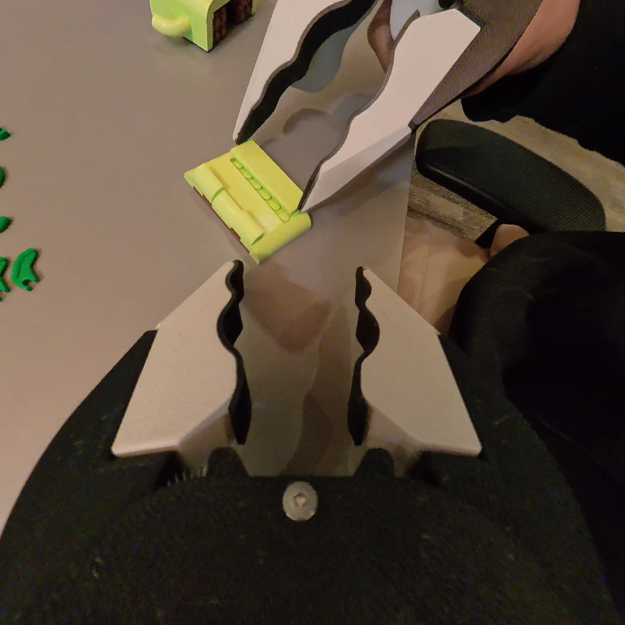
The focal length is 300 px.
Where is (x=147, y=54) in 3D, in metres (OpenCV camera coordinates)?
(-0.102, -0.159, 0.173)

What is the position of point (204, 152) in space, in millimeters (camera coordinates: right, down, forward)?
(-63, -94, 169)

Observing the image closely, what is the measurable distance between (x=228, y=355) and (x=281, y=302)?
0.257ft

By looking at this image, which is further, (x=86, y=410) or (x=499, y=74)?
(x=499, y=74)

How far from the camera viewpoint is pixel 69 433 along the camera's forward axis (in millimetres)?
64

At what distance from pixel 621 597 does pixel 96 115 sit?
311 millimetres

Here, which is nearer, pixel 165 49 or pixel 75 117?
pixel 75 117

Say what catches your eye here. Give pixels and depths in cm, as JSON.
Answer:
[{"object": "lime block", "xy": [248, 202], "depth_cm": 15.7}]

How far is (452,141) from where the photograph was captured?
277 millimetres

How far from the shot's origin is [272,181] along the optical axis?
16.3cm

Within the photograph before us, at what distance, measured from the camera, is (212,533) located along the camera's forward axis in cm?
4.8

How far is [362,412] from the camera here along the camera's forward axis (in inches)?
3.02

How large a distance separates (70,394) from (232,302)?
82mm

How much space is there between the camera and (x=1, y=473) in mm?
109

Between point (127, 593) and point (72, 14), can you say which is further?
point (72, 14)

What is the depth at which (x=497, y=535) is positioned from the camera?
49 millimetres

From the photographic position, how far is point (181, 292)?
0.14 m

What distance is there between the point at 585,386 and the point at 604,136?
0.652ft
